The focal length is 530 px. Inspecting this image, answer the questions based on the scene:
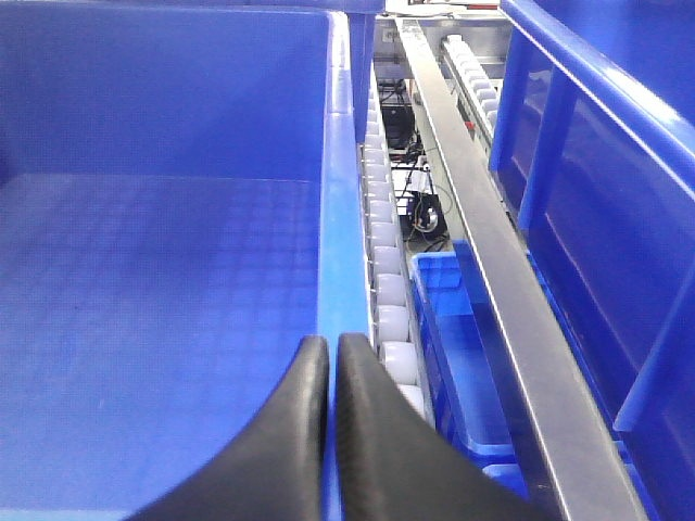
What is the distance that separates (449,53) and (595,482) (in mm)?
769

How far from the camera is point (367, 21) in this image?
463mm

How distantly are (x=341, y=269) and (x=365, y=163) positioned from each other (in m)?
0.450

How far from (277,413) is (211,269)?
13.17 inches

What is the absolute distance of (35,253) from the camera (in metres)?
0.417

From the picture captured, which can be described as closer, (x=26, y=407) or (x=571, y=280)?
(x=26, y=407)

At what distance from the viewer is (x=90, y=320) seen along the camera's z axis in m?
0.359

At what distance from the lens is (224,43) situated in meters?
0.444

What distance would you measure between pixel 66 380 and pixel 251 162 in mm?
255

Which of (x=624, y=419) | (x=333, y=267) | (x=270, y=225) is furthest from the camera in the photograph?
(x=270, y=225)

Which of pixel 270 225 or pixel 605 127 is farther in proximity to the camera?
pixel 270 225

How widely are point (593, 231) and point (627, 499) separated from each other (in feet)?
0.521

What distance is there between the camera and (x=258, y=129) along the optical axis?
0.485 metres

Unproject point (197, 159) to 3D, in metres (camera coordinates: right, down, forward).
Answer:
(-0.129, -0.072, 0.501)

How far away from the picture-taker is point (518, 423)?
0.295m

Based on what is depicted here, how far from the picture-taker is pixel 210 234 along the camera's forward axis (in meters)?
0.442

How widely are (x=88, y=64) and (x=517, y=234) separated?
38.4 cm

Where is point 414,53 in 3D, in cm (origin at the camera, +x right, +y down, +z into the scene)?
(11.8, -27.5, 80.8)

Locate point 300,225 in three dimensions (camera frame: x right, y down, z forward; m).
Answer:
(-0.030, -0.010, 0.456)

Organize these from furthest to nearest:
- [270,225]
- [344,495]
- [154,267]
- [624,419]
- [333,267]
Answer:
[270,225] → [154,267] → [624,419] → [333,267] → [344,495]

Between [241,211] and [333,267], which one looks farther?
[241,211]

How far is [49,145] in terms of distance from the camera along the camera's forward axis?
49.0cm

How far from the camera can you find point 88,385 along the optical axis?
31.2cm
